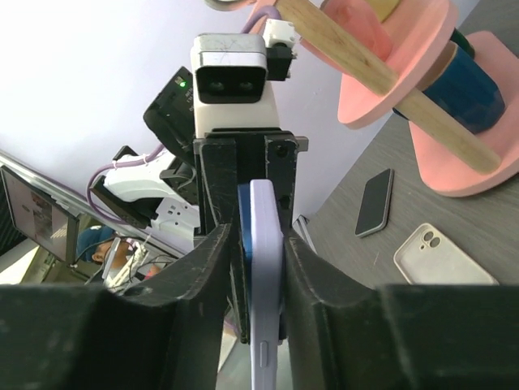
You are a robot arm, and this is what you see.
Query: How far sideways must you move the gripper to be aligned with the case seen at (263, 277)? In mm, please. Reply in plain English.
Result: Laterally, the case seen at (263, 277) lies away from the gripper tips by 4 millimeters right.
